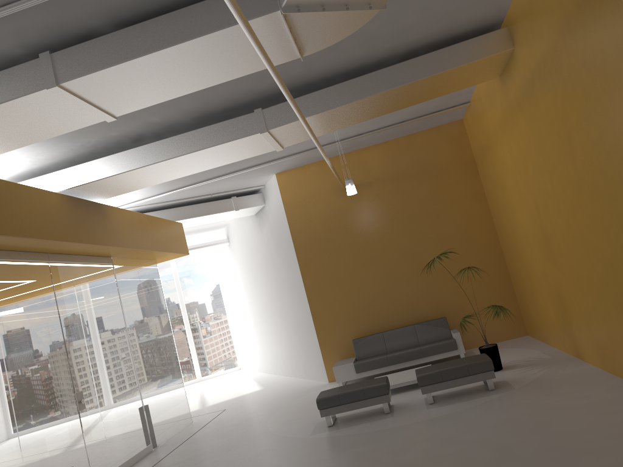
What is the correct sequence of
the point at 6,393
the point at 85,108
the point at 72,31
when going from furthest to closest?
the point at 6,393, the point at 85,108, the point at 72,31

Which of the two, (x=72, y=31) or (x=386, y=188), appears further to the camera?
(x=386, y=188)

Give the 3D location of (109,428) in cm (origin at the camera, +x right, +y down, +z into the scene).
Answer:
(-293, 285, 785)

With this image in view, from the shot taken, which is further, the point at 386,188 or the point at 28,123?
the point at 386,188

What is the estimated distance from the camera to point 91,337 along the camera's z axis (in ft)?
26.3

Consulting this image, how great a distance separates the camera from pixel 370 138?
10.7m

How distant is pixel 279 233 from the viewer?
12.0m

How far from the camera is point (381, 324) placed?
431 inches

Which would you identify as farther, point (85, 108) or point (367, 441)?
point (367, 441)

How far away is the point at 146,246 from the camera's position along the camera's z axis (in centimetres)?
952

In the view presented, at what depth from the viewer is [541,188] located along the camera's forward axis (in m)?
7.14

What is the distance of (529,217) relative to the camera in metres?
8.10

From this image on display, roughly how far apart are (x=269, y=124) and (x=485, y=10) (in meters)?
2.96

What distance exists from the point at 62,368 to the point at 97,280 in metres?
1.76

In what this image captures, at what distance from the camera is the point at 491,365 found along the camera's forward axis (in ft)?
23.1

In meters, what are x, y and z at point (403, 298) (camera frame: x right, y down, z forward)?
(1.85, 1.32, 10.91)

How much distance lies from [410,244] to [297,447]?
5327 mm

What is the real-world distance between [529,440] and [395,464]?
49.9 inches

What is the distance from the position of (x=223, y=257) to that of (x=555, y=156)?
12737 millimetres

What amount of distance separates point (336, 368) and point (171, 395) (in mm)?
3088

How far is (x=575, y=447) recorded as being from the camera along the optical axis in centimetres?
453

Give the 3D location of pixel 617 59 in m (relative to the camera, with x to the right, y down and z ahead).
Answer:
(2.43, -1.38, 4.29)

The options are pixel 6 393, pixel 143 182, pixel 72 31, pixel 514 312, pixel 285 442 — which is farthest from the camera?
pixel 514 312
